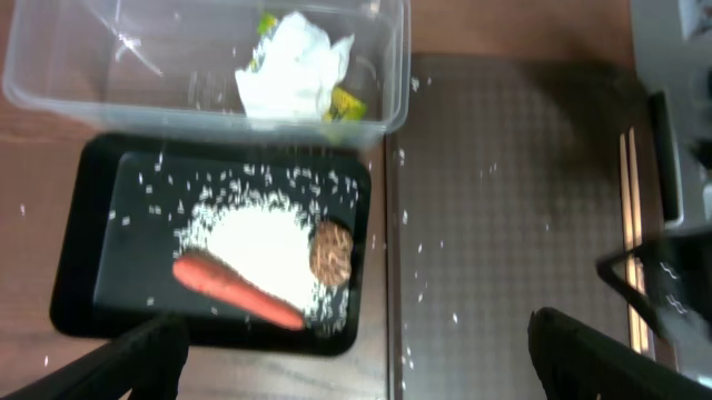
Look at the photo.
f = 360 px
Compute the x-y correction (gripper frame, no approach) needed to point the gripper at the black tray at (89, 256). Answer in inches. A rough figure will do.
left: 10 inches; down: 5 inches
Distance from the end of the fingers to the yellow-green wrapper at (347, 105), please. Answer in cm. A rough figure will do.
32 centimeters
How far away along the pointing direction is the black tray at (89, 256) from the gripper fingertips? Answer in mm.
216 millimeters
